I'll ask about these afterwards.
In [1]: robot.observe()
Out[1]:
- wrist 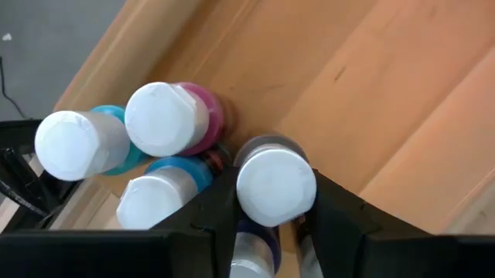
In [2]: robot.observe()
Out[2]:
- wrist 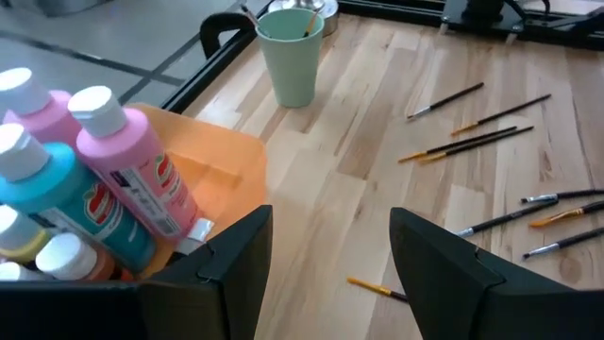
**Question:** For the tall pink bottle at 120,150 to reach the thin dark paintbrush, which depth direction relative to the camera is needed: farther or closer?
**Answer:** Farther

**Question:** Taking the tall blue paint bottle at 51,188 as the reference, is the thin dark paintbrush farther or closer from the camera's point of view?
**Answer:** Farther

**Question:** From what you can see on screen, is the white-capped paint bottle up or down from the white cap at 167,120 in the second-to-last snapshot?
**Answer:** Down

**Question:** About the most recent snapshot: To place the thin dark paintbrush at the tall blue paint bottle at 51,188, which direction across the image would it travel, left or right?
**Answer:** Left

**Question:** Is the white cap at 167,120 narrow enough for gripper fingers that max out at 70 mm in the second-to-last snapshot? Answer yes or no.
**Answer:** Yes

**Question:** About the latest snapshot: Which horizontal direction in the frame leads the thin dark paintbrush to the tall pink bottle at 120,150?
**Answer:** Left

